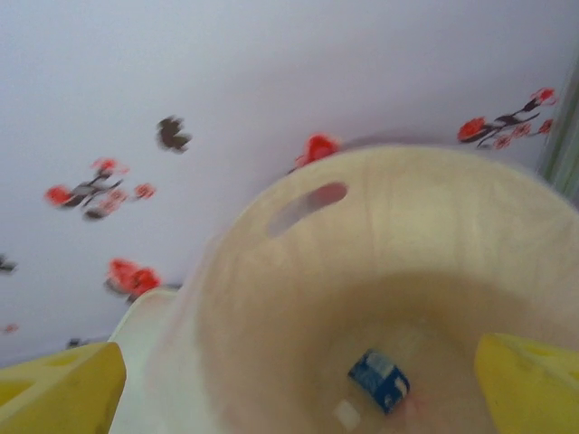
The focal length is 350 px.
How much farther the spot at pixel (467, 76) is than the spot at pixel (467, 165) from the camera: 6.8 centimetres.
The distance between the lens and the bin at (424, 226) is 35.6 centimetres.
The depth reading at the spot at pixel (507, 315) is 32.8 centimetres.
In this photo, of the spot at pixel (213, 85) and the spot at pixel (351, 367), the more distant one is the spot at pixel (351, 367).
